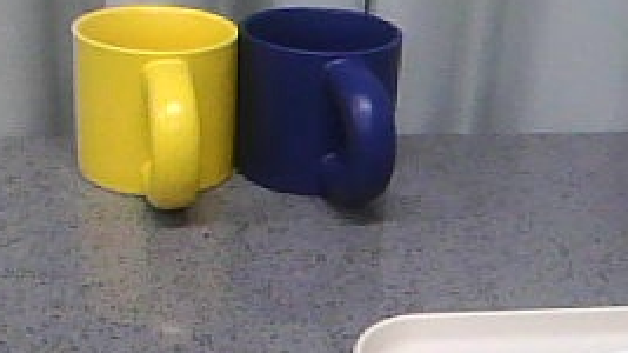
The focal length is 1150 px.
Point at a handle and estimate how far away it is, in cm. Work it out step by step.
Pixel: (172, 168)
Edges: (170, 60), (170, 208)
Apparent size = 208 − 60 = 148 px
Actual size ≈ 7.4 cm
Depth = focal length × actual size / apparent size = 1150 × 7.4 / 148 = 57.5 cm
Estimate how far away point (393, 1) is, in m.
0.669
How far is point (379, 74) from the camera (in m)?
0.605
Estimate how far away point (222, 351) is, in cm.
48.1
